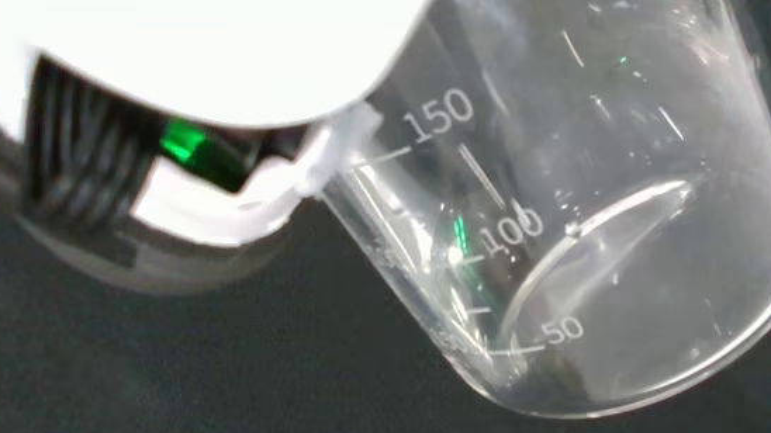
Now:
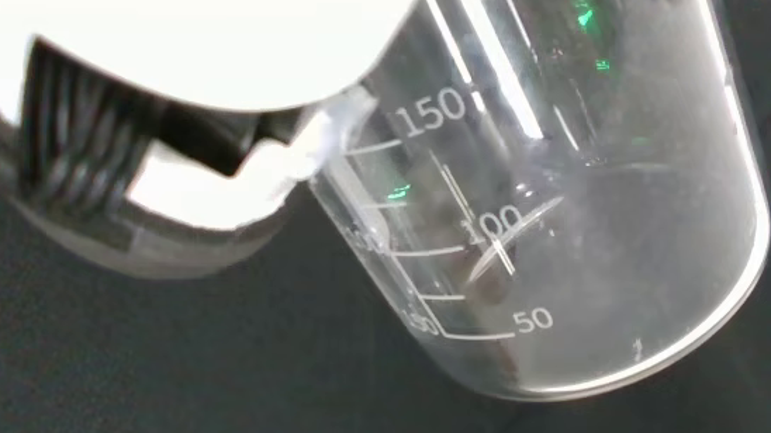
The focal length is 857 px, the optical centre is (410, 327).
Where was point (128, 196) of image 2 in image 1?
[133, 212]
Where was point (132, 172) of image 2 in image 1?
[137, 188]
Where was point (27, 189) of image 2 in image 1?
[30, 205]
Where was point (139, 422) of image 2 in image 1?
out of view
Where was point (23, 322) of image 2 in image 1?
out of view
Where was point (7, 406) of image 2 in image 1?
out of view
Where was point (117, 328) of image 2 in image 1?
out of view
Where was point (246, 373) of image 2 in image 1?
out of view
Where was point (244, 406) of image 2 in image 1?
out of view
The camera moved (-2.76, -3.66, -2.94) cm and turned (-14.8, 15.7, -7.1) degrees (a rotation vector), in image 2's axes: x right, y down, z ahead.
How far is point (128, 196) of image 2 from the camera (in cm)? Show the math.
In image 1: (133, 212)
Lens distortion: small
Without the rotation = (133, 212) rotated by (14.8, -15.7, 7.1) degrees = (-162, -124)
Parallax in y = -124 - 196 = -320 px
Pixels from centre = -124 - 327 = -451 px
Depth = (focal length * move down - pixels from centre * move ahead) / parallax = (857 * (-3.66) - (-451) * (-2.94)) / (-320) = (-3136.62 - 1325.94) / (-320) = -4462.56 / (-320) = 13.9 cm
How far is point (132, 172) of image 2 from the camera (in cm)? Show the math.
In image 1: (137, 188)
Lens distortion: small
Without the rotation = (137, 188) rotated by (14.8, -15.7, 7.1) degrees = (-157, -155)
Parallax in y = -155 - 172 = -327 px
Pixels from centre = -155 - 327 = -482 px
Depth = (focal length * move down - pixels from centre * move ahead) / parallax = (857 * (-3.66) - (-482) * (-2.94)) / (-327) = (-3136.62 - 1417.08) / (-327) = -4553.7 / (-327) = 13.9 cm
